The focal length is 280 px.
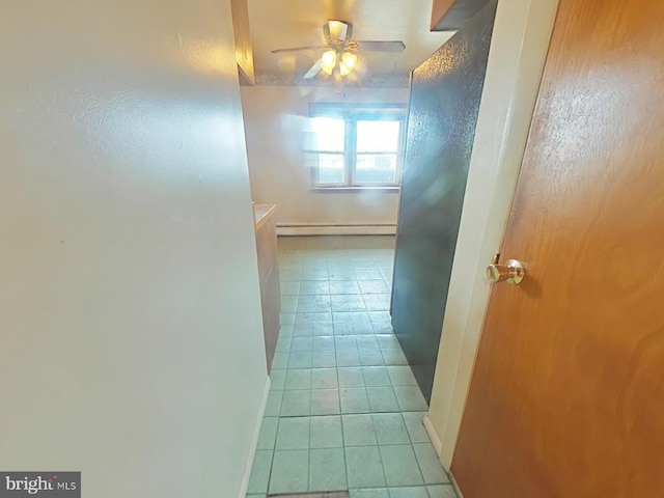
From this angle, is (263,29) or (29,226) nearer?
(29,226)

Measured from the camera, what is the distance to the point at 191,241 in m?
0.70

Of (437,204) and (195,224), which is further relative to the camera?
(437,204)

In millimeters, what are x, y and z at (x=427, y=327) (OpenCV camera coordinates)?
(509, 415, 1461)

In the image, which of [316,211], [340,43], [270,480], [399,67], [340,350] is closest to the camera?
[270,480]

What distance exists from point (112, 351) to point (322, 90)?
171 inches

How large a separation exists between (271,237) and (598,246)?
1693mm

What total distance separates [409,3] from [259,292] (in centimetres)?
262

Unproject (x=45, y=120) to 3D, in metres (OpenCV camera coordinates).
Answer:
(-0.35, -0.15, 0.33)

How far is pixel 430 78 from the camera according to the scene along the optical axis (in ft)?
4.34

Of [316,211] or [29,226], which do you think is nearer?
[29,226]

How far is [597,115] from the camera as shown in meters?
0.54

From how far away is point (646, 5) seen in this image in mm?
460

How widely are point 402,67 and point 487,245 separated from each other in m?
3.84

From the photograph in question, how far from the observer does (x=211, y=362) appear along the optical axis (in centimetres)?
80

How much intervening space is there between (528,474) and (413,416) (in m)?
0.77

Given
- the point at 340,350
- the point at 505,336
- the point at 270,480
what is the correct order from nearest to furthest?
1. the point at 505,336
2. the point at 270,480
3. the point at 340,350

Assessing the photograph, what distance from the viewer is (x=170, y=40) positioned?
24.0 inches

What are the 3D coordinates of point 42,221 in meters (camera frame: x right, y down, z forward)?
(-0.35, -0.03, 0.33)

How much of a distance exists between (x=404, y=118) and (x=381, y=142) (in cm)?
47

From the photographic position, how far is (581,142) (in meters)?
0.57

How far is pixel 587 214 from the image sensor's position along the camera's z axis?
0.56m

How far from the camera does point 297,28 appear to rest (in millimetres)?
2680
